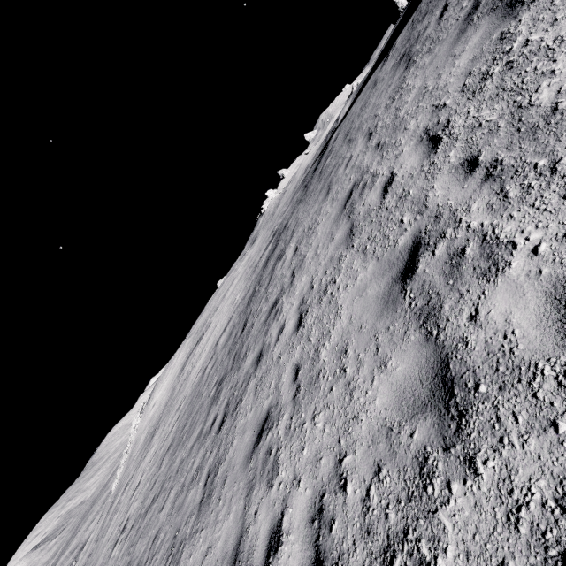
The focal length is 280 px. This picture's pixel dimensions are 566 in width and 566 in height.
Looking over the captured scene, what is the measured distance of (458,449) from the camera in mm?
2117

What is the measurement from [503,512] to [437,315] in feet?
5.24

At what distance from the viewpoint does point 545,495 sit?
160cm

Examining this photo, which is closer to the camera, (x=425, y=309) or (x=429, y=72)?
(x=425, y=309)

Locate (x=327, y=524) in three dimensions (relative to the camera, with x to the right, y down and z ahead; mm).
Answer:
(458, 2482, 2904)

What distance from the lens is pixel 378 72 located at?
12.5 m

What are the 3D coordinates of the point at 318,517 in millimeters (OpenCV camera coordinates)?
(387, 2536, 3057)

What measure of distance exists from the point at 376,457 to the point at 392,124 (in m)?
7.16

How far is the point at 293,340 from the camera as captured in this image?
6117 millimetres

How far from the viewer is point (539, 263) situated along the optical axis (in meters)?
2.21

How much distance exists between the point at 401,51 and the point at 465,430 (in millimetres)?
12210

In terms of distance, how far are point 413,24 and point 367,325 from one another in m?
12.3

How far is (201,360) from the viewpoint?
19.8 metres

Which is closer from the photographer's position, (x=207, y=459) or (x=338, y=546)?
(x=338, y=546)

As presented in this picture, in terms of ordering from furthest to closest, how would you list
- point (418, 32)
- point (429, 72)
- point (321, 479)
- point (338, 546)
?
point (418, 32), point (429, 72), point (321, 479), point (338, 546)

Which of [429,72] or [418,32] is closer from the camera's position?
[429,72]

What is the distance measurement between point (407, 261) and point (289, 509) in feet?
11.4

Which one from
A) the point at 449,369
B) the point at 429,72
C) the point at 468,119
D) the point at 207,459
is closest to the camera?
the point at 449,369

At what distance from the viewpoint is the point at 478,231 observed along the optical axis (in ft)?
9.56

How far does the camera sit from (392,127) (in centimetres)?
677

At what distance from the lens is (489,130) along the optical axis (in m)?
3.48

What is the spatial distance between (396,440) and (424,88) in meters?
6.83

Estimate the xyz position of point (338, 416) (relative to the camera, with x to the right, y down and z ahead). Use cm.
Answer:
(70, 168, 357)
